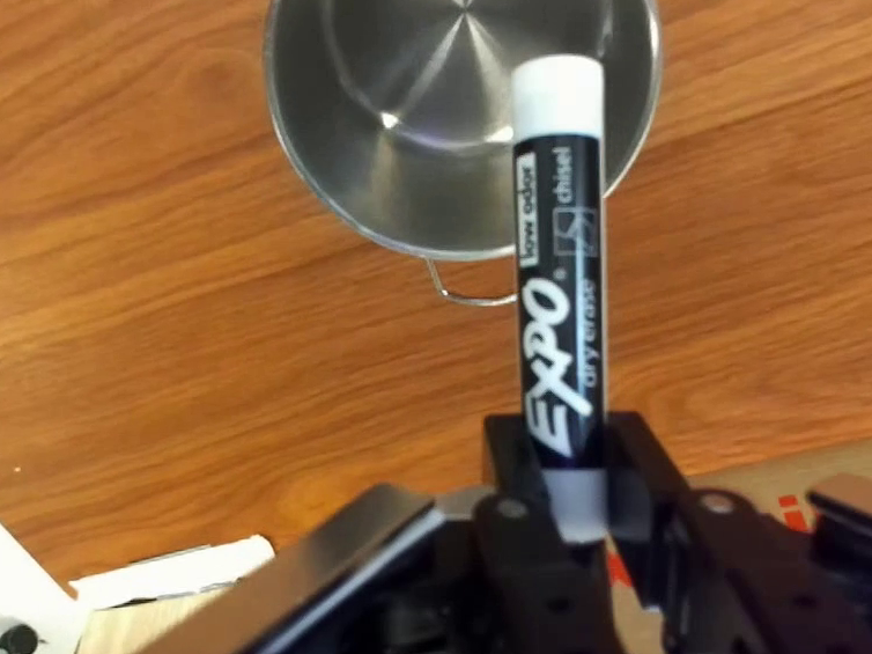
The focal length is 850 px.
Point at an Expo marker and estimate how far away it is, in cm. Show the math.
Location: (561, 247)
Edges: (517, 301), (604, 300)
Size in pixels = sqrt((604 - 517)^2 + (301 - 300)^2) = 87 px
Actual size ≈ 1.6 cm
Depth = focal length * actual size / size in pixels = 850 * 1.6 / 87 = 15.6 cm
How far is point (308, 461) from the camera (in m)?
0.39
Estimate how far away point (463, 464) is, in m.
0.39
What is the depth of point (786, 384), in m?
0.35
